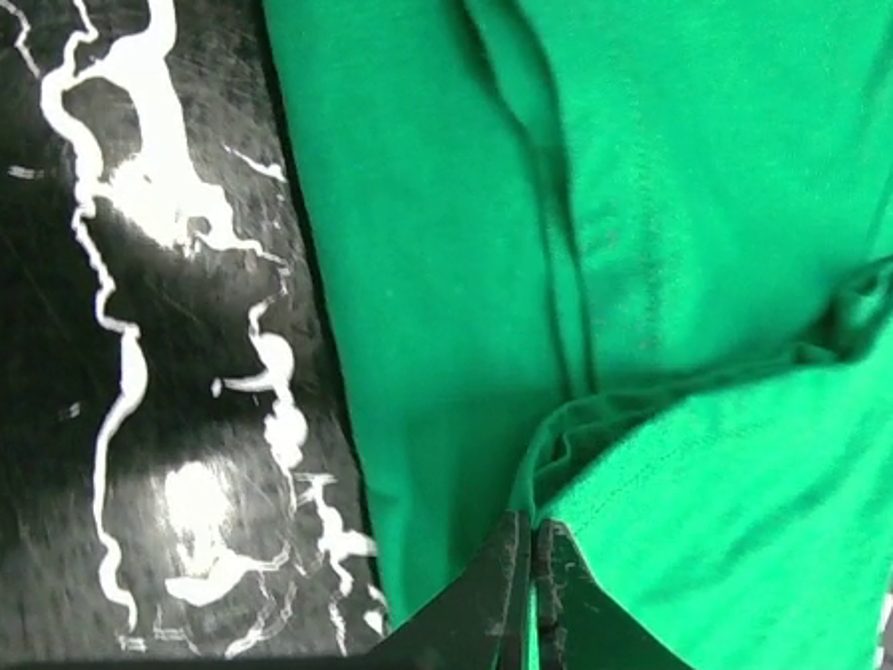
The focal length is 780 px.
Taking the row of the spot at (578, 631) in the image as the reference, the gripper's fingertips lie above it.
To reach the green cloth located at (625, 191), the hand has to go right.
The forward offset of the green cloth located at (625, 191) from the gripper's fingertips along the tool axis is 66 millimeters.
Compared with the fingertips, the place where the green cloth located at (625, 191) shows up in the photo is higher.
